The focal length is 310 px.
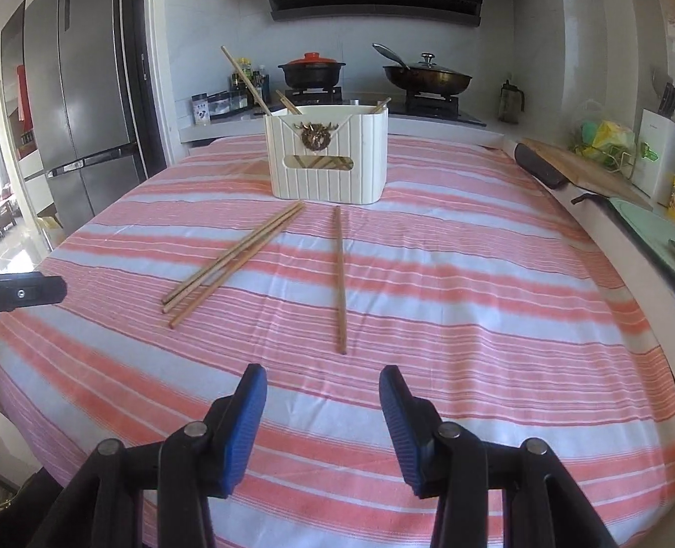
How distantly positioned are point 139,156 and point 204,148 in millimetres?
357

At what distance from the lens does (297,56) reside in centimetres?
113.4

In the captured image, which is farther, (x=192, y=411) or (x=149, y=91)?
(x=149, y=91)

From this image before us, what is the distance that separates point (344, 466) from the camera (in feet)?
0.463

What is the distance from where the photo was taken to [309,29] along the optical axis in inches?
41.29

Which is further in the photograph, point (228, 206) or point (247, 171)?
point (247, 171)

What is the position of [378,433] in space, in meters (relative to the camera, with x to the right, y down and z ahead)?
(0.025, 0.092, 0.159)

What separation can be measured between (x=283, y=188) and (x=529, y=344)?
363 millimetres

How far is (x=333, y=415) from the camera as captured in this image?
16.9cm

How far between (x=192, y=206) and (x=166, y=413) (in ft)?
1.152

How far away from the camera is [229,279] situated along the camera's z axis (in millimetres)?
279

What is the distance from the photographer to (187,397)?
0.571 ft

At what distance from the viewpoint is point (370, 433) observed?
160 mm

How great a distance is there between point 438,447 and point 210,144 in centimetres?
96.2

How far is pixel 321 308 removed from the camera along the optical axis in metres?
0.249

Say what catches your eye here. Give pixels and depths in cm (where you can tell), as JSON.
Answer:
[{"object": "knife block", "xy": [665, 158]}, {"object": "red-lidded pot", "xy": [311, 70], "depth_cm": 90.2}, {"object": "grey refrigerator", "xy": [83, 111]}, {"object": "lidded wok", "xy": [427, 78], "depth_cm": 81.0}, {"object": "cutting board", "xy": [584, 172]}]

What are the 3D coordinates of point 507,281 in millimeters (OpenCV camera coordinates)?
(172, 5, 274)

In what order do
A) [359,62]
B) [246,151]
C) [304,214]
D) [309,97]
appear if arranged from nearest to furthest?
[304,214], [246,151], [309,97], [359,62]
